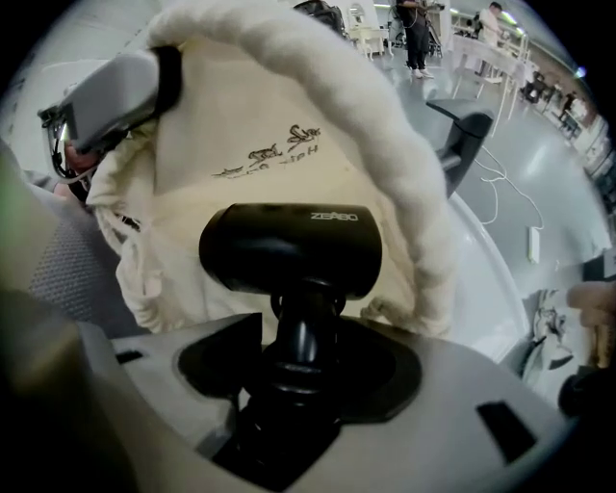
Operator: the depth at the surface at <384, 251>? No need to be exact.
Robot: Around 302 millimeters.
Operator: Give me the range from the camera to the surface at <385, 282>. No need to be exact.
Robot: Somewhere near 293 millimeters.
